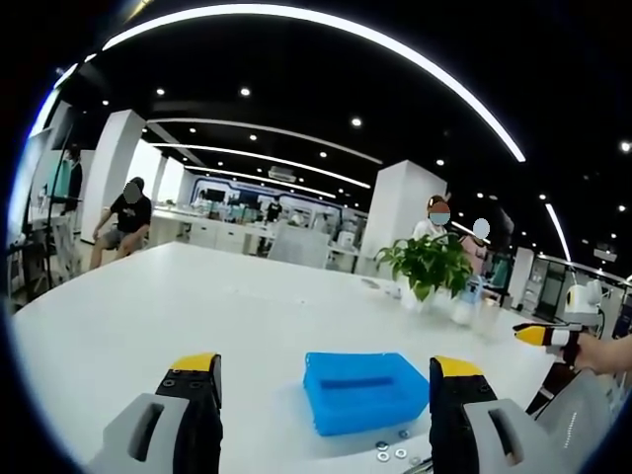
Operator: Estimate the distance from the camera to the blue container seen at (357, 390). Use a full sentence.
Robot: The distance from the camera to the blue container seen at (357, 390) is 28 cm.
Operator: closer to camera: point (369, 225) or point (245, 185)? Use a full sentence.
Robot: Measured from the camera, the closer of point (369, 225) and point (245, 185) is point (369, 225).
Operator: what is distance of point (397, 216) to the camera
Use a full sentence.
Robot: The range from the camera to point (397, 216) is 300 cm.
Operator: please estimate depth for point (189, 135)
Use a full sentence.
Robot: The range from the camera to point (189, 135) is 322 cm.
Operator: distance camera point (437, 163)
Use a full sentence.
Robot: In camera coordinates, point (437, 163) has a depth of 292 cm.
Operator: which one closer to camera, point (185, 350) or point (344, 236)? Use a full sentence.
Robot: Of point (185, 350) and point (344, 236), the one in front from the camera's view is point (185, 350).
